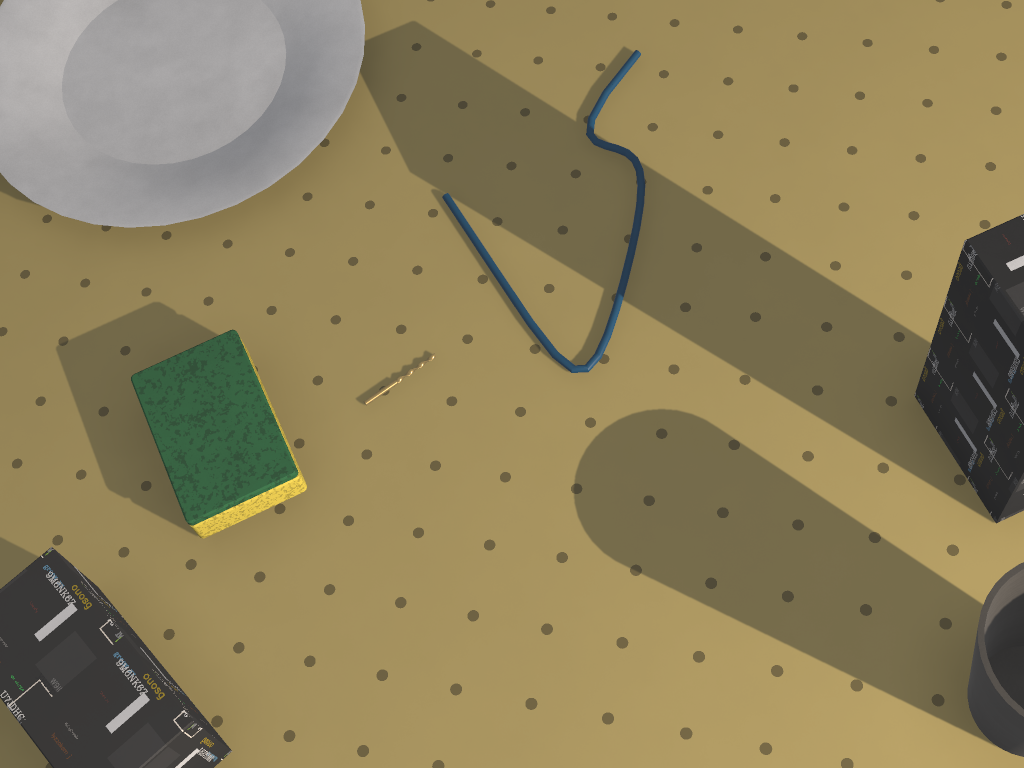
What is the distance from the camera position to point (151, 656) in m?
0.813

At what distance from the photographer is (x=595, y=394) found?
2.867 ft

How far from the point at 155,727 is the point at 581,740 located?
0.721ft

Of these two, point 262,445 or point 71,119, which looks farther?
point 71,119

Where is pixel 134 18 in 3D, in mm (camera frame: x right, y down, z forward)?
(-261, -252, 1029)

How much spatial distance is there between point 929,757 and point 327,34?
1.933 ft

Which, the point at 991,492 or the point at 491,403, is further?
the point at 491,403

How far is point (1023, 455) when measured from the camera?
738mm

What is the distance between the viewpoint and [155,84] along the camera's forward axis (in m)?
1.002

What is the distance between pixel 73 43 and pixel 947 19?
1.923 feet

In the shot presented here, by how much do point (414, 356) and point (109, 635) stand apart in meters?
0.246

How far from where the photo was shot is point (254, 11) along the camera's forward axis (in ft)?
3.349

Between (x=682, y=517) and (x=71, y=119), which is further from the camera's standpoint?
(x=71, y=119)

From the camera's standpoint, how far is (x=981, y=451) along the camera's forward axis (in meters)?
0.789

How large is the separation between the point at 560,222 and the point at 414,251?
93 millimetres

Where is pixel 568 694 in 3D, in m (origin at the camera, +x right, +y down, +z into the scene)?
(0.030, 0.167, 0.799)

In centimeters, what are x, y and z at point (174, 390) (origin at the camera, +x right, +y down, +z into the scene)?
(-19.7, 0.4, 87.2)

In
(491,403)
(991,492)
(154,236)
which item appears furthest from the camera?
(154,236)

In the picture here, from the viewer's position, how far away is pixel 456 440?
87.1 cm

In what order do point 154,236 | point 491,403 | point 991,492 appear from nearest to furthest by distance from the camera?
point 991,492 → point 491,403 → point 154,236

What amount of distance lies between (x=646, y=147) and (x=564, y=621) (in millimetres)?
313

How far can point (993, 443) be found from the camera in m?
0.769

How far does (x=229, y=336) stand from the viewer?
884 millimetres
